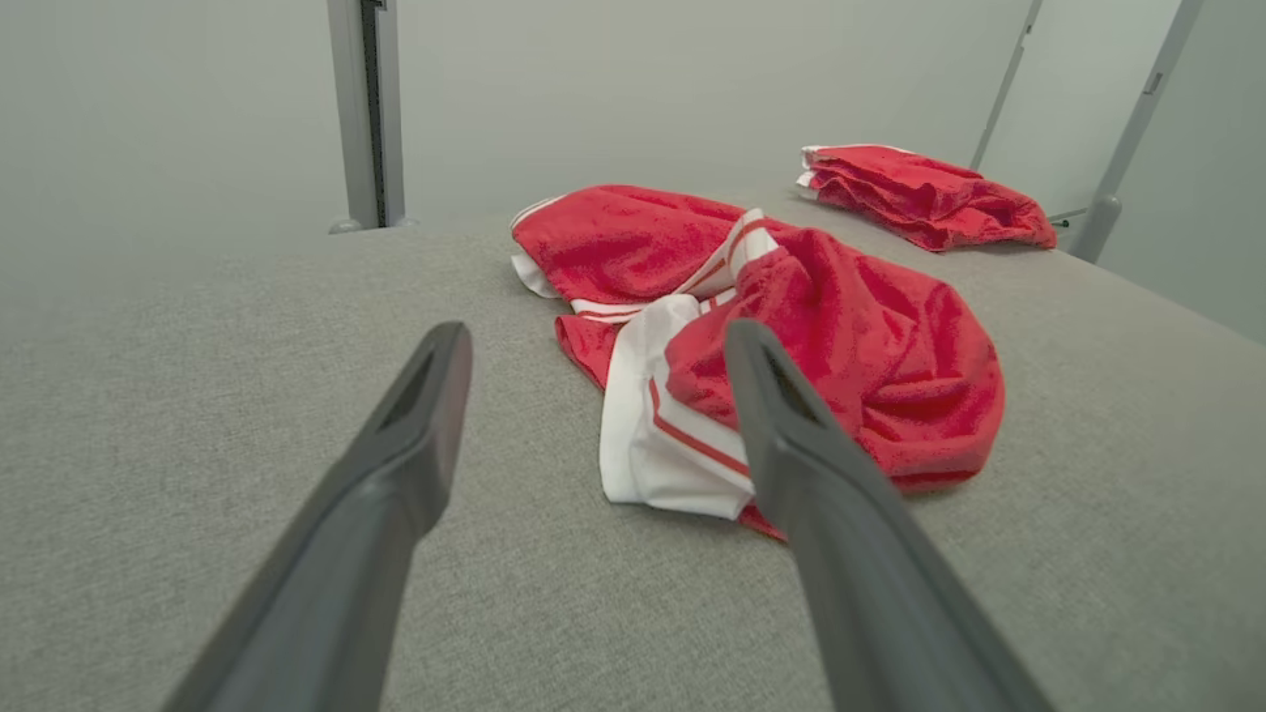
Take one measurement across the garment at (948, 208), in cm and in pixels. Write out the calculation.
Actual span ≈ 21.3 cm
Edge pixels: (805, 167), (1055, 240)
Span in pixels = sqrt((1055 - 805)^2 + (240 - 167)^2) = 260 px
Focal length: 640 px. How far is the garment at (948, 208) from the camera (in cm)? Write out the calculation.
Depth = focal length * actual span / span in pixels = 640 * 21.3 / 260 = 52.4 cm
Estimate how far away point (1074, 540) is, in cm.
25.7
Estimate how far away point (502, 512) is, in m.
0.228
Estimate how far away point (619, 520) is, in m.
0.233
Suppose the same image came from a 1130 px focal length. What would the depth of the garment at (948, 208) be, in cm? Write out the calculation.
Depth = focal length * actual span / span in pixels = 1130 * 21.3 / 260 = 92.6 cm
